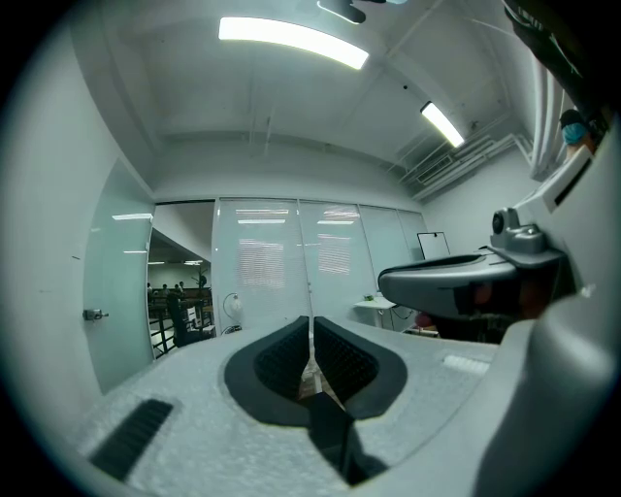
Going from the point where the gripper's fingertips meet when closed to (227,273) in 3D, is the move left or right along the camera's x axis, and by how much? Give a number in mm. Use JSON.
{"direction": "left", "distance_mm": 968}

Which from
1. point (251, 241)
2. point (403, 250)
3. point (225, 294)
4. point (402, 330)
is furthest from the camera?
point (403, 250)

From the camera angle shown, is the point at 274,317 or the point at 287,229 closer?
the point at 274,317

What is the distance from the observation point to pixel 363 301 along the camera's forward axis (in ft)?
6.457

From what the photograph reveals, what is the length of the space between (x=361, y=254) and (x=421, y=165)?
2752mm

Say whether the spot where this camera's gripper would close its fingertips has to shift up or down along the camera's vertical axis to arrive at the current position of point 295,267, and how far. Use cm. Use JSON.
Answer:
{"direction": "down", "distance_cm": 21.1}

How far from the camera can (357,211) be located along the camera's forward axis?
2415mm

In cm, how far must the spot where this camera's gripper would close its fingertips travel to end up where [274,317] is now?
171.5

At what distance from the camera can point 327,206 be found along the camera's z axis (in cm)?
223.3

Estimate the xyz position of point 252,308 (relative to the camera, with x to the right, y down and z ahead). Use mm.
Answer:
(-660, 705, 1535)

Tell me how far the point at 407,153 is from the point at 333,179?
1777mm

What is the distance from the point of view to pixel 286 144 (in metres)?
2.285

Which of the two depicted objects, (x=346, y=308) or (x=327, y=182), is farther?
(x=327, y=182)

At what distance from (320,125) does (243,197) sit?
1630 mm

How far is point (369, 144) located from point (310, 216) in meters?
1.857

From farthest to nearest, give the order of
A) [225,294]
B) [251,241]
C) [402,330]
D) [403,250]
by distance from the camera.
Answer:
[403,250] → [402,330] → [251,241] → [225,294]

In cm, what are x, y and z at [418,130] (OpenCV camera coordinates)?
(198.2, -213.3, 190.1)

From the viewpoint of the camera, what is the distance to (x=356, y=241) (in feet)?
7.332

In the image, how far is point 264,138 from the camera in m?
2.007

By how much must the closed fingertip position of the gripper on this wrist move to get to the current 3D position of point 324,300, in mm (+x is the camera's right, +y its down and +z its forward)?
(170, 645, 1710)

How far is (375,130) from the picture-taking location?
201.5 cm

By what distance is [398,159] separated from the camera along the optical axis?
2.659 metres

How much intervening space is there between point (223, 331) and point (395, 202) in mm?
3709

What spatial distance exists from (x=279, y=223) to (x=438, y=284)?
192.6cm

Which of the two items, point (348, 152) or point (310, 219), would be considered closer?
point (310, 219)

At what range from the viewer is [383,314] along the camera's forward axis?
1.956 m

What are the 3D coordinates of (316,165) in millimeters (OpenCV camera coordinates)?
(106, -1417, 2373)
